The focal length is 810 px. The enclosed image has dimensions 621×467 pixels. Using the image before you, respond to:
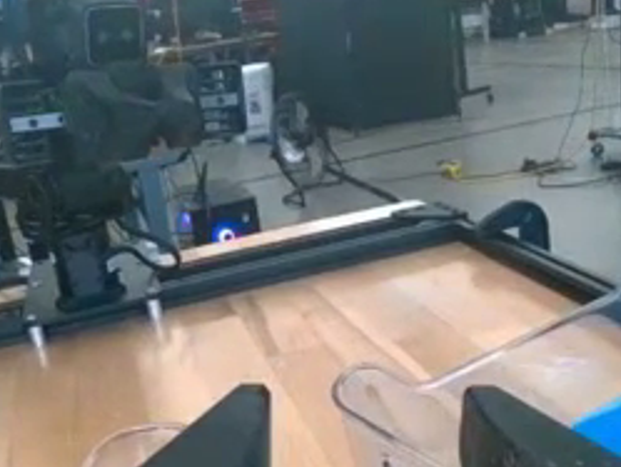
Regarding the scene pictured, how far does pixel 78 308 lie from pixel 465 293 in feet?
1.128

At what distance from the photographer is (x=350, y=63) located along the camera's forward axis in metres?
4.219

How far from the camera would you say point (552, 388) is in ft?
1.634

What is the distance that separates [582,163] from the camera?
4026mm

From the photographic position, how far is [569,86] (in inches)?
182.16

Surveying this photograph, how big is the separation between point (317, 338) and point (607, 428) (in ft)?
0.958

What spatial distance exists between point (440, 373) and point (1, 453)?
0.297m

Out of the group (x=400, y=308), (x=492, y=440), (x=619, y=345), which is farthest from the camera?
(x=400, y=308)

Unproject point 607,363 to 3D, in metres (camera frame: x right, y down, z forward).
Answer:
(0.191, 0.084, 0.521)

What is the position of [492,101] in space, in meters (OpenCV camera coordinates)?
(1.027, -0.738, 4.680)

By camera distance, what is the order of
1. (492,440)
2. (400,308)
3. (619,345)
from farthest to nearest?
(400,308), (619,345), (492,440)

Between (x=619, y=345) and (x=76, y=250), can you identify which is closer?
(x=619, y=345)

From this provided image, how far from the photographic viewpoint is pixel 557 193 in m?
3.850

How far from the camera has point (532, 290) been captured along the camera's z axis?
0.666 meters

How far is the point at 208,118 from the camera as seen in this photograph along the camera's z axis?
649 millimetres

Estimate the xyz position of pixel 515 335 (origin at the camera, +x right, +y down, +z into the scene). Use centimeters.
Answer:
(14.8, 7.5, 58.7)

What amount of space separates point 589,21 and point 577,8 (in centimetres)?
10.2

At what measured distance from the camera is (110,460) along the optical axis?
49.0cm

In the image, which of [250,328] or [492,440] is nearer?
[492,440]

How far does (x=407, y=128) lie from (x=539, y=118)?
0.789 m

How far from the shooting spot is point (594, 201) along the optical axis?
11.947 ft

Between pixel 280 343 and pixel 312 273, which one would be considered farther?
pixel 312 273

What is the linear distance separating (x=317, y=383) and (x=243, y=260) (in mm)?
279
